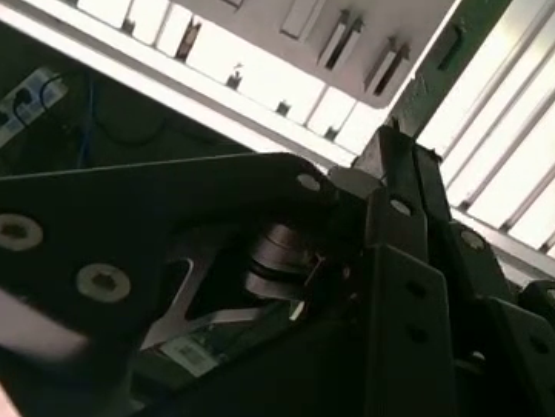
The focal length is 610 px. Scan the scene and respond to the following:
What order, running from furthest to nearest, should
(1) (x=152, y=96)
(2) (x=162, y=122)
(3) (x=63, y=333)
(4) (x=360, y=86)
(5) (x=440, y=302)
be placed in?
(2) (x=162, y=122) → (1) (x=152, y=96) → (4) (x=360, y=86) → (5) (x=440, y=302) → (3) (x=63, y=333)

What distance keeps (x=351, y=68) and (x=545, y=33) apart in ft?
0.434

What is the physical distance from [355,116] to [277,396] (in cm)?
38.3

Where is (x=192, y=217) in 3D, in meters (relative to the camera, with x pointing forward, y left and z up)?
(0.095, 0.012, -0.001)

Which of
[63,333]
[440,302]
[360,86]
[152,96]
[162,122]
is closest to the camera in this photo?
[63,333]

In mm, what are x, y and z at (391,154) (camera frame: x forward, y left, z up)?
(149, -28, 13)

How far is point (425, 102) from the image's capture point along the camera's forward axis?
165 mm

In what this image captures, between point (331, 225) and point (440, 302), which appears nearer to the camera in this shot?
point (440, 302)

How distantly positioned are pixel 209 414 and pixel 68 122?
4.792ft

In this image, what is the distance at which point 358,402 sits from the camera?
0.233ft

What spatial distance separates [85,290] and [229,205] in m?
0.031

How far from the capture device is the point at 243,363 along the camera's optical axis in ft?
0.252

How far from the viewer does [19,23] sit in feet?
1.456

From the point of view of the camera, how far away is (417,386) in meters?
0.074

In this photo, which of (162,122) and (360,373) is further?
(162,122)

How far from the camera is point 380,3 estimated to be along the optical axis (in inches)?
15.28

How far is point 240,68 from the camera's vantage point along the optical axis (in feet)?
1.441

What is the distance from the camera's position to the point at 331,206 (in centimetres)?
11.6

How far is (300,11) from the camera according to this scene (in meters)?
0.391

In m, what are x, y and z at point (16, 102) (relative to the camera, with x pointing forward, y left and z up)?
(1.418, 0.568, 0.234)

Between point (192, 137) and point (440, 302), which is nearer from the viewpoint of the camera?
point (440, 302)

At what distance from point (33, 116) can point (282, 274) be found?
4.726ft
